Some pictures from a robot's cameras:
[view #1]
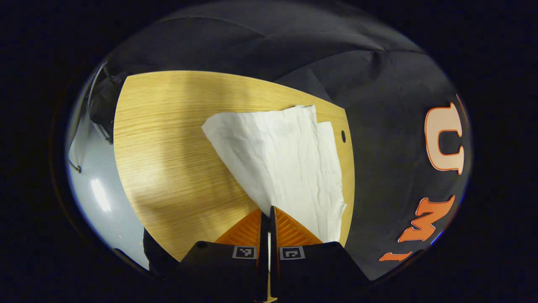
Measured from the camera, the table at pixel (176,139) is five inches away.
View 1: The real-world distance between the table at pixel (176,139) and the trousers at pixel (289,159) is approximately seven inches.
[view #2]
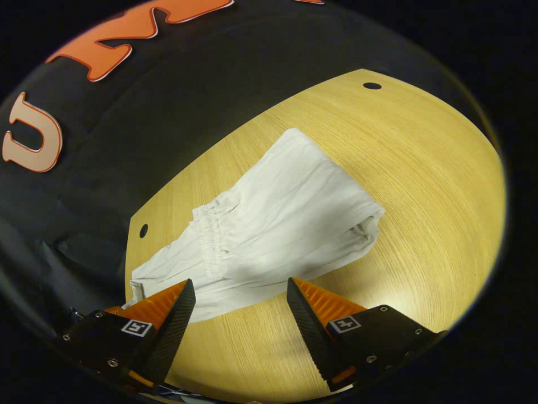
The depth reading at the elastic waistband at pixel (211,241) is eleven inches.
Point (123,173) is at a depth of seventeen inches.
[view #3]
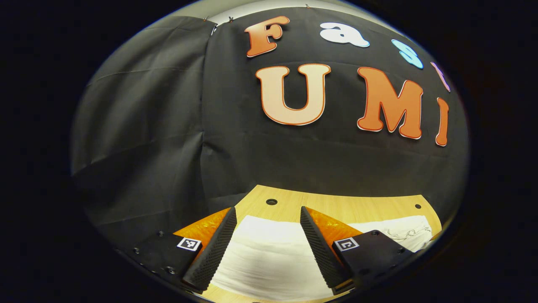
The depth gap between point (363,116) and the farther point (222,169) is nine inches.
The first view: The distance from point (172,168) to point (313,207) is twelve inches.
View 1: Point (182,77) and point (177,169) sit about five inches from each other.
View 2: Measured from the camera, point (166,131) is sixteen inches away.
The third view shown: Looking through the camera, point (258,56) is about twenty inches away.
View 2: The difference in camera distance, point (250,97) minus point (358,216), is ten inches.
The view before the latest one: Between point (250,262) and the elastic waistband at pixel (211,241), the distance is four inches.
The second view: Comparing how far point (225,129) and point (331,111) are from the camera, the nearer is point (331,111).
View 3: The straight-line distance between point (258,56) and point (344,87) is seventeen inches.
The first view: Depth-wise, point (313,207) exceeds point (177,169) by six inches.
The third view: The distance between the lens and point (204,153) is twenty-three inches.
